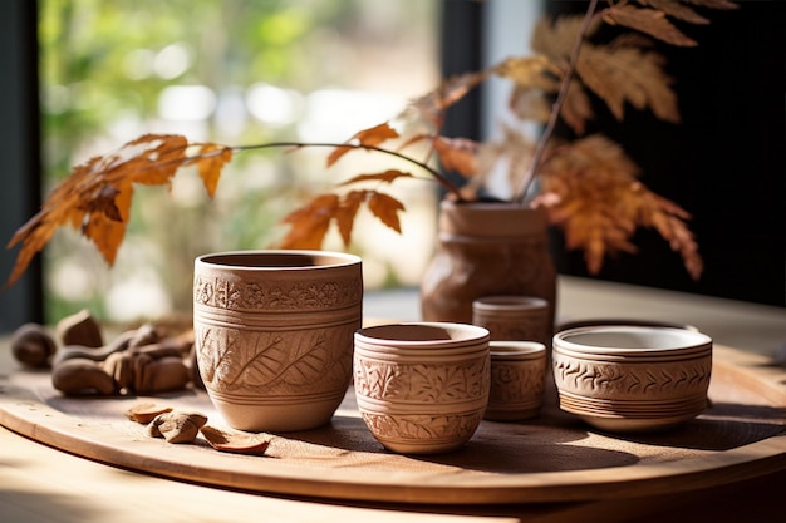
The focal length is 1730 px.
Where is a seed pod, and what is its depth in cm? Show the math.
Position in the image: (82, 379)
Edges: (52, 373), (116, 385)
Apparent size = √((116 − 52)² + (385 − 373)²) = 65 px
True size ≈ 3.9 cm
Distance from the camera = focal length × true size ÷ apparent size = 1730 × 3.9 ÷ 65 = 103.8 cm
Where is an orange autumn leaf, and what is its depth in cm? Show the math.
Position in the image: (111, 195)
Edges: (8, 247), (226, 147)
Apparent size = √((226 − 8)² + (247 − 147)²) = 240 px
True size ≈ 13.9 cm
Distance from the camera = focal length × true size ÷ apparent size = 1730 × 13.9 ÷ 240 = 100.2 cm
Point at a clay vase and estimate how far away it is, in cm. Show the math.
Position in the image: (276, 335)
Edges: (266, 430), (284, 251)
Apparent size = √((284 − 266)² + (430 − 251)²) = 180 px
True size ≈ 9.7 cm
Distance from the camera = focal length × true size ÷ apparent size = 1730 × 9.7 ÷ 180 = 93.2 cm
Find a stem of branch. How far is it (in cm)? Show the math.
Position in the image: (362, 147)
Edges: (234, 147), (457, 190)
Apparent size = √((457 − 234)² + (190 − 147)²) = 227 px
True size ≈ 14.2 cm
Distance from the camera = focal length × true size ÷ apparent size = 1730 × 14.2 ÷ 227 = 108.2 cm
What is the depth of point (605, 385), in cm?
93.2
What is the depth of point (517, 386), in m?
0.98
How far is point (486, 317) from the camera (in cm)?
105.0
